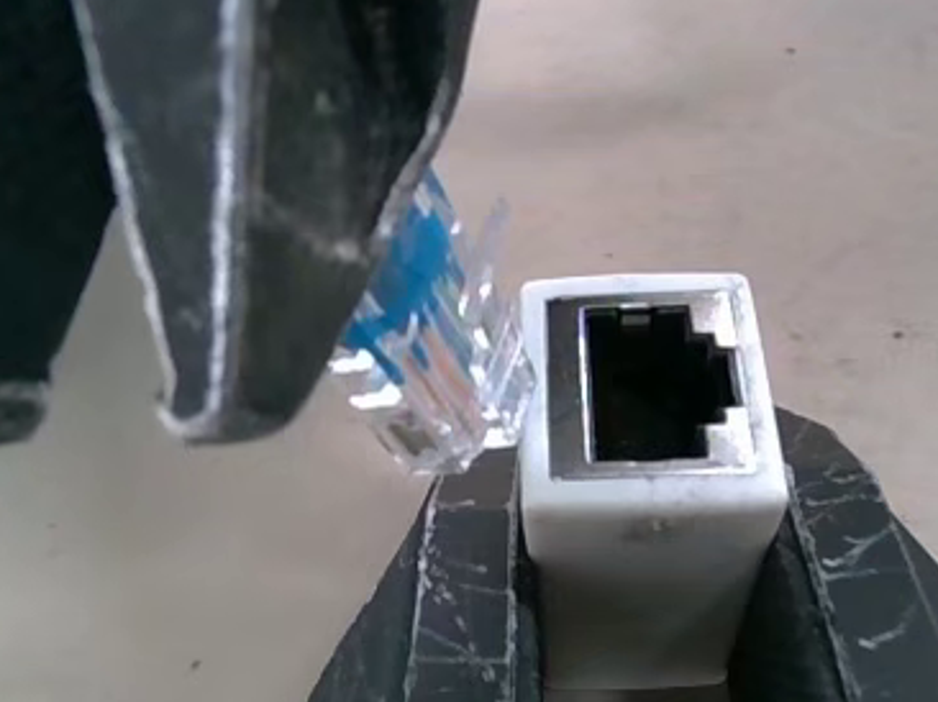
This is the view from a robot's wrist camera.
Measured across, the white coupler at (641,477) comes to 1.8 cm.
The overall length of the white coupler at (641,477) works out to 3.4 cm.
